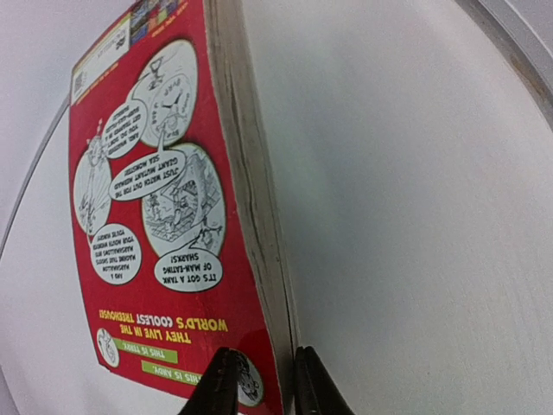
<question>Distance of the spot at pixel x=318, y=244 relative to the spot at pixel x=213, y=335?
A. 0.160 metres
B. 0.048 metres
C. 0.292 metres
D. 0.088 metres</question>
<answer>B</answer>
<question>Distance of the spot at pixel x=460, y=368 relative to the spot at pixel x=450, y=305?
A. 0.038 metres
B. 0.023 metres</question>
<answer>B</answer>
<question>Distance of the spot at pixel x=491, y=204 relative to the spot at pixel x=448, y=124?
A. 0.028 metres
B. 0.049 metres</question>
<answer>A</answer>
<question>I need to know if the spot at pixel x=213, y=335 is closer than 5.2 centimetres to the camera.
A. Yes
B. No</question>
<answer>B</answer>
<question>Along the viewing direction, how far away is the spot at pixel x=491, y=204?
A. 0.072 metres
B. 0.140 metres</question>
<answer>A</answer>
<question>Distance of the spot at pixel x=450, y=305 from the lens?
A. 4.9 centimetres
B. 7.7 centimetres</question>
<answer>B</answer>
